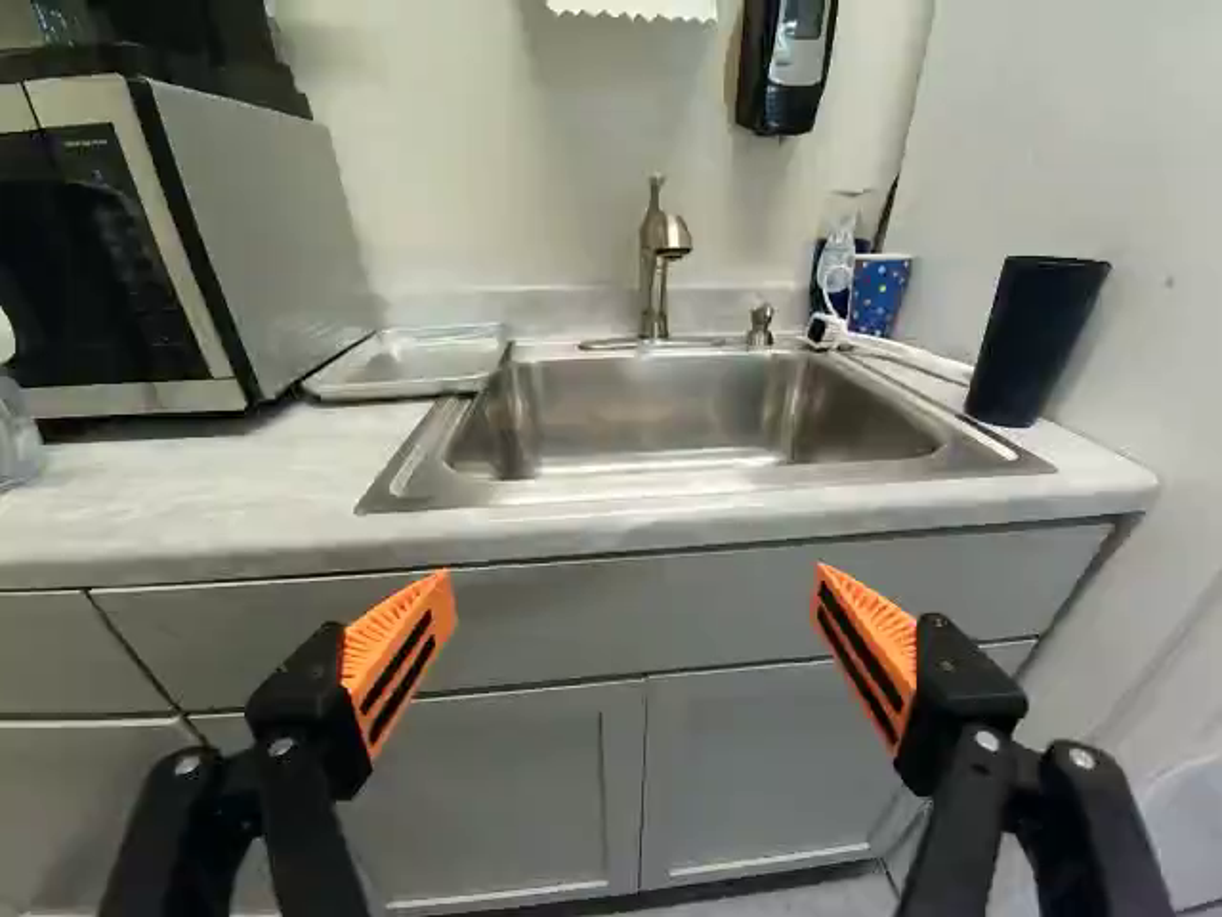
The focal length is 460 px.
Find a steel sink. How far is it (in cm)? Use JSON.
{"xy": [659, 411], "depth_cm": 80.8}
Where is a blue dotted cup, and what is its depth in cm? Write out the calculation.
Pixel: (879, 295)
Opposite edges: (853, 289), (902, 297)
Span in pixels = sqrt((902 - 853)^2 + (297 - 289)^2) = 50 px
Real span: about 7.9 cm
Depth = focal length * real span / span in pixels = 460 * 7.9 / 50 = 72.7 cm
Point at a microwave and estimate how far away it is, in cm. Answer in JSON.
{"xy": [264, 230], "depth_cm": 50.6}
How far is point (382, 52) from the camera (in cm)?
65.3
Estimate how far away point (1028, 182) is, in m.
0.527
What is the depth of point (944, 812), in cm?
8.9
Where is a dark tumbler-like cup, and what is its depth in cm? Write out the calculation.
Pixel: (1030, 346)
Opposite edges: (1010, 426), (1058, 259)
Span in pixels = sqrt((1058 - 1010)^2 + (426 - 259)^2) = 174 px
Real span: about 17.0 cm
Depth = focal length * real span / span in pixels = 460 * 17.0 / 174 = 44.9 cm
